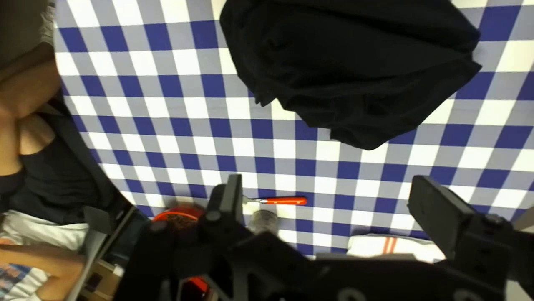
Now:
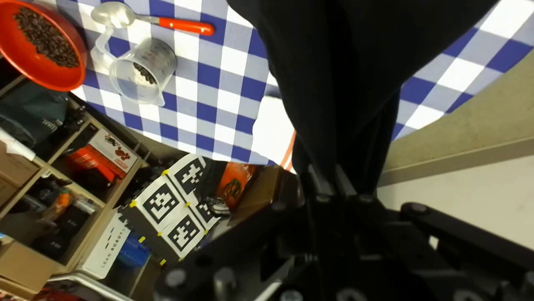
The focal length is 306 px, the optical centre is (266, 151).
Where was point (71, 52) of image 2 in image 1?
hidden
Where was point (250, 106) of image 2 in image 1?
[340, 240]
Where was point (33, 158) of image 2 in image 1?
hidden
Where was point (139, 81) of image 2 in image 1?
hidden
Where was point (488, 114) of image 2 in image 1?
out of view
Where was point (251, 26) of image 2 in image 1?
[333, 193]
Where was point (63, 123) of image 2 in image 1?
hidden
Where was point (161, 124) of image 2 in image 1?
hidden
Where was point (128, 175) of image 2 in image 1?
hidden
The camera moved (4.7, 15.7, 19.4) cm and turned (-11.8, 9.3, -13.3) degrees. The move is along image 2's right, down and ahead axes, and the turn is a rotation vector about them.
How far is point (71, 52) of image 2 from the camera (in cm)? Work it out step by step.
Match in image 1: hidden, so can't triangulate
Depth ≈ 54.9 cm
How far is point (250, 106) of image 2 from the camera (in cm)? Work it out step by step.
Match in image 1: (340, 240)
Lens distortion: small
With the camera's turn undone = (340, 240) rotated by (11.8, -9.3, 13.3) degrees = (273, 182)
Disparity in y = 182 − 106 = 76 px
Pixels from centre = 182 − 151 = 31 px
Depth = (focal length × move down − pixels from centre × move ahead) / disparity = (306 × 15.7 − 31 × 19.4) / 76 = (4804.2 − 601.4) / 76 = 4202.8 / 76 = 55.3 cm
